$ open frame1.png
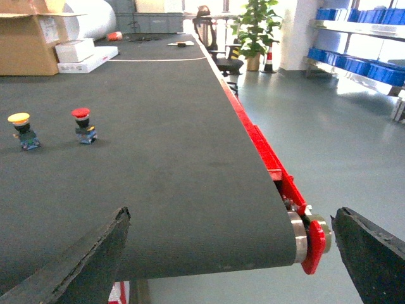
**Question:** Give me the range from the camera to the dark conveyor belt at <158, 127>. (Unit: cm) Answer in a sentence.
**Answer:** It's about 71.1cm away.

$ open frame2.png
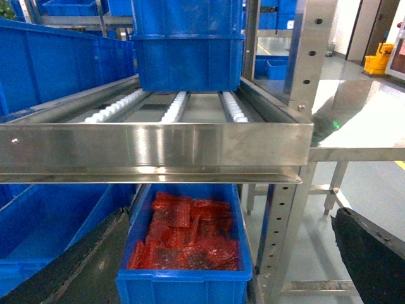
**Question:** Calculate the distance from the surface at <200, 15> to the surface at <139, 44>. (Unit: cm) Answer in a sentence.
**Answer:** I get 20.2cm.

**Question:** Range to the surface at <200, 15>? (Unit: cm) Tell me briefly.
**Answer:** 73.5cm.

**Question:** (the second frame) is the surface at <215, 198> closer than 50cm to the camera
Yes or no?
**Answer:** No

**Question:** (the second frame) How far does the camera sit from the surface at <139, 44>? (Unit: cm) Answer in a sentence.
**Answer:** It's about 77.3cm away.

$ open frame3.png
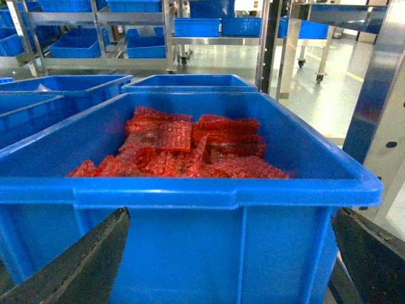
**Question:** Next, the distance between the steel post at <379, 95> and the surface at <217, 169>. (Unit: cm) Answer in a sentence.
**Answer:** It's about 21.7cm.

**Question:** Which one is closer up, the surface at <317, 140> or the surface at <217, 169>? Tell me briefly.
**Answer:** Should be the surface at <317, 140>.

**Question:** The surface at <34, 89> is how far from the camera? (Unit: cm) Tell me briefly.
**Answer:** 94.0cm, roughly.

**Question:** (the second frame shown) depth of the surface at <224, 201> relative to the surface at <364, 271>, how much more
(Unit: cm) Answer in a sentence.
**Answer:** The surface at <224, 201> is farther by 94.8cm.

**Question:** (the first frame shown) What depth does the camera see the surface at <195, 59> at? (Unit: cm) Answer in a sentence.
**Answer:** That's 154.9cm.

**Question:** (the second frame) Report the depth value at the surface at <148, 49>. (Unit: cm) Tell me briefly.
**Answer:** About 78.1cm.

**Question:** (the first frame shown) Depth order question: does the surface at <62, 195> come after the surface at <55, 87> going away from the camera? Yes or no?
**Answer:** No

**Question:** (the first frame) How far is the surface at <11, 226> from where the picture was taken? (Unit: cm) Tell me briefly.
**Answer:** About 39.1cm from the camera.

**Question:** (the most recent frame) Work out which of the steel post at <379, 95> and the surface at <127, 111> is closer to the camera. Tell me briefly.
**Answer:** The steel post at <379, 95>, it seems.

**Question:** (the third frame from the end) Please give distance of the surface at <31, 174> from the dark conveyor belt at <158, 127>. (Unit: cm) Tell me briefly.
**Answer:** About 32.3cm apart.

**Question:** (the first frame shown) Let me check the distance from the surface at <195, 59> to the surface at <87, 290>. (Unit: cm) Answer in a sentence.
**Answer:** It's about 161.2cm.

